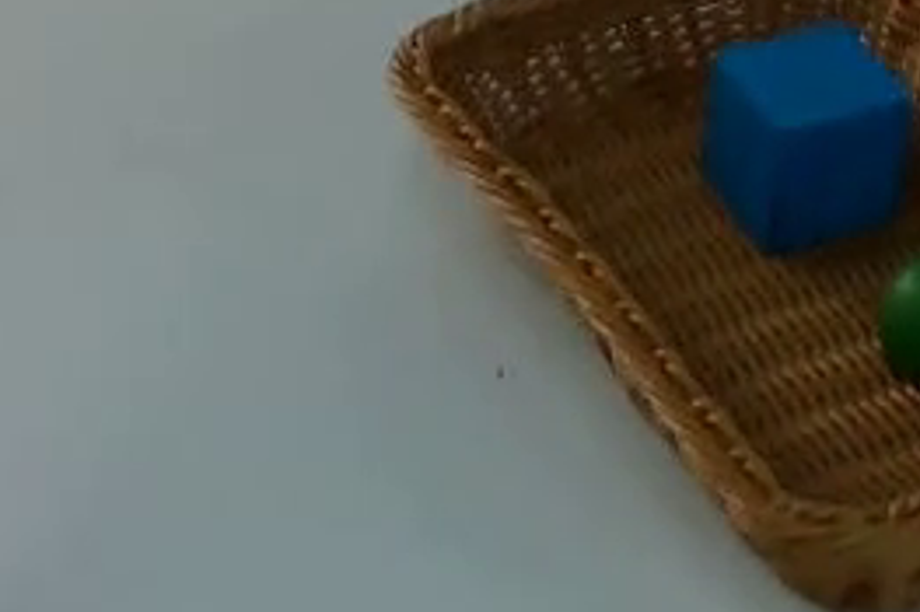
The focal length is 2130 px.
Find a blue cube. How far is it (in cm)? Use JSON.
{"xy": [809, 127], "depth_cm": 68.7}
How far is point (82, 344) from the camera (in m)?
0.721
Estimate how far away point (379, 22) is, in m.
0.861
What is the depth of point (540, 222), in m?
0.663
